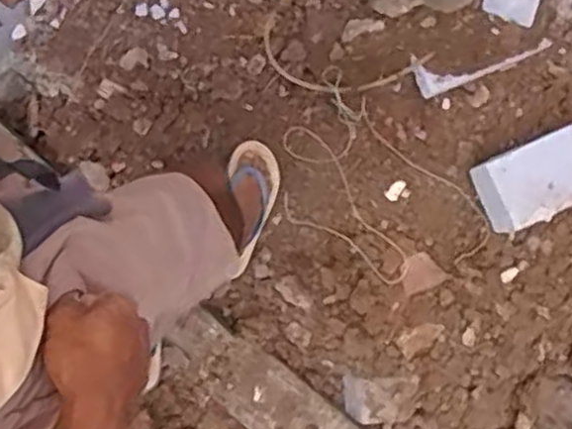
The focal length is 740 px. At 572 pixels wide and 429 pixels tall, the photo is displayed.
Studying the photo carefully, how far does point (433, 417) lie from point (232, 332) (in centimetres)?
43.3

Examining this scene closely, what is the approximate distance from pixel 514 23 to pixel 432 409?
0.768m

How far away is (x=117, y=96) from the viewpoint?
4.961 ft

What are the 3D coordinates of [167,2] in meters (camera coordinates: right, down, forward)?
(-0.240, -0.430, 1.481)

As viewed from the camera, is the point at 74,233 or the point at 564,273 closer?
the point at 74,233

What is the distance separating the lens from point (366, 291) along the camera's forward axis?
1464mm

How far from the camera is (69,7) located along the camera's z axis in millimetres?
1474

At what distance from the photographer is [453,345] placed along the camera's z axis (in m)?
1.481

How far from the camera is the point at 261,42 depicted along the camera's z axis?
1.470 meters

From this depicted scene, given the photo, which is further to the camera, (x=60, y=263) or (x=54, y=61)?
(x=54, y=61)

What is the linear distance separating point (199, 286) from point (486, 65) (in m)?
0.842

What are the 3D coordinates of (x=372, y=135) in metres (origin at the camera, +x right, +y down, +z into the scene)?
(0.175, -0.161, 1.500)

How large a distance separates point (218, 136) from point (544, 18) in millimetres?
683

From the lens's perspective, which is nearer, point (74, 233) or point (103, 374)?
point (103, 374)

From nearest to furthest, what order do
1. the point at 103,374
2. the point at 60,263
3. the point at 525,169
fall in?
the point at 103,374 < the point at 60,263 < the point at 525,169

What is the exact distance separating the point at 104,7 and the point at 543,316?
107.1 cm

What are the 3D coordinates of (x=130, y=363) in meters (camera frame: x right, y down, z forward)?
(-0.111, 0.105, 0.529)

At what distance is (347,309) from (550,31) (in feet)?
2.225

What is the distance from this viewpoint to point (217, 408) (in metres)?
1.477

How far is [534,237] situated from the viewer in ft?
4.861

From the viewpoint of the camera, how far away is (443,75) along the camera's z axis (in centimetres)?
139.1

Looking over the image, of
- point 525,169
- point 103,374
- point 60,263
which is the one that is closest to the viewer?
point 103,374

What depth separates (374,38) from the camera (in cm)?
141.2
